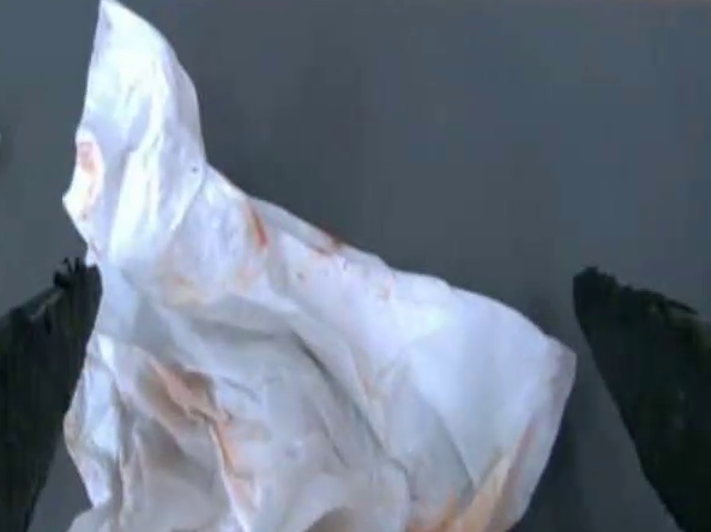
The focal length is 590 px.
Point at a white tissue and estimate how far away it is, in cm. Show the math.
Position in the image: (282, 390)
Opposite edges: (85, 368), (541, 470)
Size in the image = sqrt((541 - 85)^2 + (470 - 368)^2) = 467 px
Real size ≈ 9.0 cm
Distance from the camera = focal length * real size / size in the image = 590 * 9.0 / 467 = 11.4 cm
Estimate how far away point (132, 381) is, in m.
0.110
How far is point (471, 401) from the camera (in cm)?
11.1
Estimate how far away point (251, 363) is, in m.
0.105
